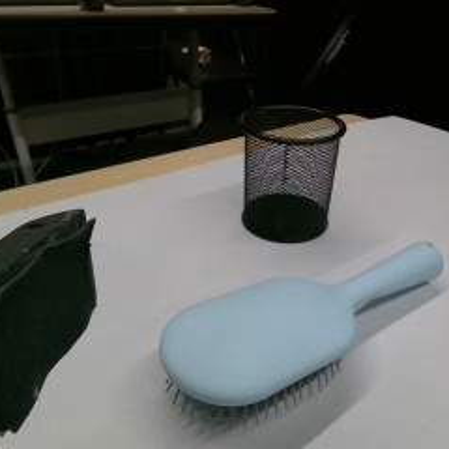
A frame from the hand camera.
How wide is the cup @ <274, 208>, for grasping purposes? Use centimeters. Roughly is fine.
~7 cm.
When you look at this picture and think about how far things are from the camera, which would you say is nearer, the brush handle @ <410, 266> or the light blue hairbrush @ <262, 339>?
The light blue hairbrush.
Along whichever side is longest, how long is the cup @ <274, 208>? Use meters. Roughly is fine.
~0.13 m.
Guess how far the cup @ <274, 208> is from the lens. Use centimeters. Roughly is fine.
~35 cm.
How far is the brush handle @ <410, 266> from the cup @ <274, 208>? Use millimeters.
~120 mm.
